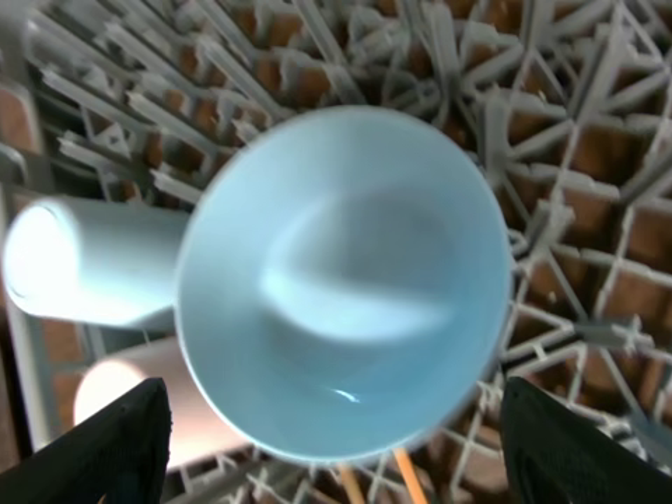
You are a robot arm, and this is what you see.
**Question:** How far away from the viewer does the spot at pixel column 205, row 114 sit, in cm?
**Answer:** 34.0cm.

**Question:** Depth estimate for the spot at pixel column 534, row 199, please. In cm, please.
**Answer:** 25.5cm.

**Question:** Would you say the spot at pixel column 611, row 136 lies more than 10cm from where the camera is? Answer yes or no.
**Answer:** Yes.

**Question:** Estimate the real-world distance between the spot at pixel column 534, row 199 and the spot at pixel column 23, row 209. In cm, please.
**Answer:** 30.4cm.

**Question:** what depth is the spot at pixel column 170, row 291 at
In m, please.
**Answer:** 0.251m.

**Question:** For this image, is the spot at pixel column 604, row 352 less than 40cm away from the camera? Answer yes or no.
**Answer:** Yes.

